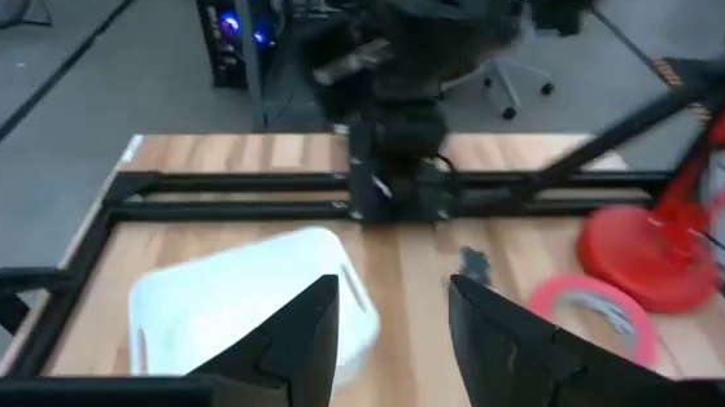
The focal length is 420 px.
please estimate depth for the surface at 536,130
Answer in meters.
2.136
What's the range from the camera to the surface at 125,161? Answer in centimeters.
61.2
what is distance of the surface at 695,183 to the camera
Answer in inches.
16.7
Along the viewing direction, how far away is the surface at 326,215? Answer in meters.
0.538
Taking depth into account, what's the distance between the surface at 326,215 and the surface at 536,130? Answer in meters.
1.885
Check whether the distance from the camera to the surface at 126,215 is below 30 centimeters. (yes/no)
no
